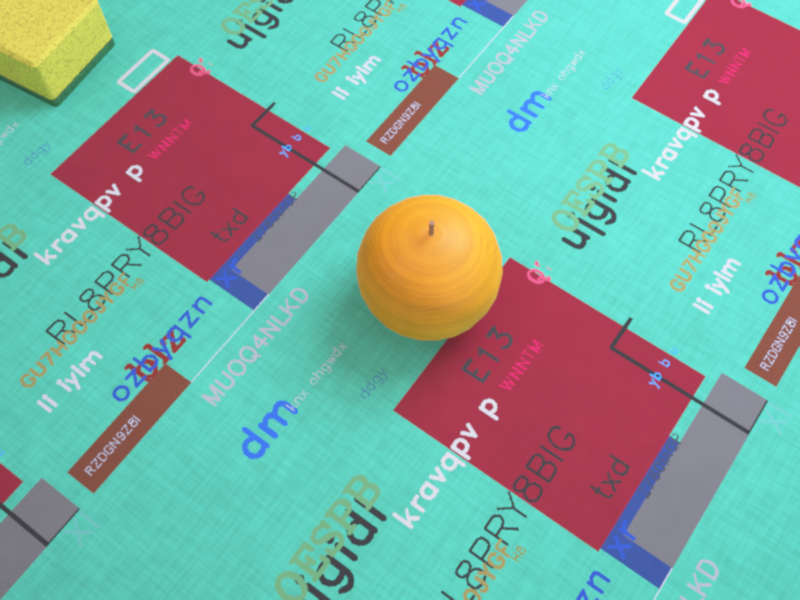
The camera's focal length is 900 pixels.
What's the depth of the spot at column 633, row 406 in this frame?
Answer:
46.2 cm.
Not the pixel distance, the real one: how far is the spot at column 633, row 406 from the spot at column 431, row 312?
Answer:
12.0 cm.
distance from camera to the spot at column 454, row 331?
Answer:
44.5 cm.
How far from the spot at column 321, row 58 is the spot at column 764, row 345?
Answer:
31.2 cm.
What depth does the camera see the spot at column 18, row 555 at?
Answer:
42.9 cm.
